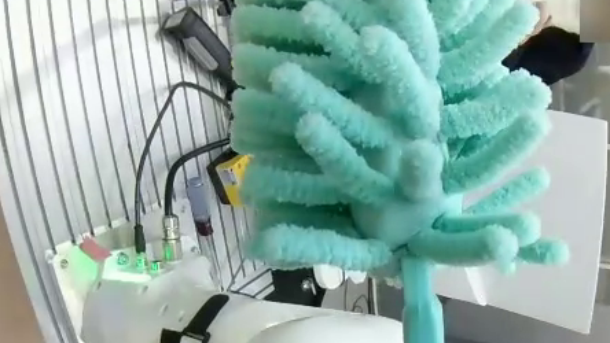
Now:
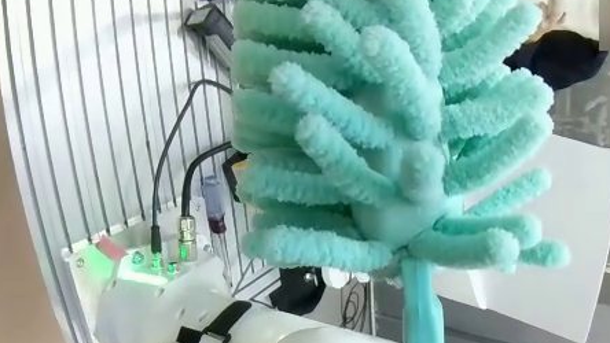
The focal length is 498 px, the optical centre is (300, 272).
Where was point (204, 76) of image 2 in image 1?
[183, 78]
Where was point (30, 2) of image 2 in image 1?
[8, 8]
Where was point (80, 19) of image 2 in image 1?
[57, 25]
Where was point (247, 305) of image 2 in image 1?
[225, 298]
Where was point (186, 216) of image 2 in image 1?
[169, 215]
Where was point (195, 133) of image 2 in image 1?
[177, 135]
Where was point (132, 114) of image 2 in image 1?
[112, 117]
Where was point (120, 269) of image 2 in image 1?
[105, 270]
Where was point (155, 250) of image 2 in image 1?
[139, 250]
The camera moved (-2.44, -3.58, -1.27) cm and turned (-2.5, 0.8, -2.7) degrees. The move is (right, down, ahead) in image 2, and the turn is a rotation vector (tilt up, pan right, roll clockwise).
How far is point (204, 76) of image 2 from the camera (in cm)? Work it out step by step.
Same point in image 1: (183, 78)
Lens distortion: too large to triangulate
Depth by eye ≈ 67.9 cm
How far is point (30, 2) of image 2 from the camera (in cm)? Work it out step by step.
Same point in image 1: (8, 8)
Lens distortion: too large to triangulate
Depth by eye ≈ 43.0 cm
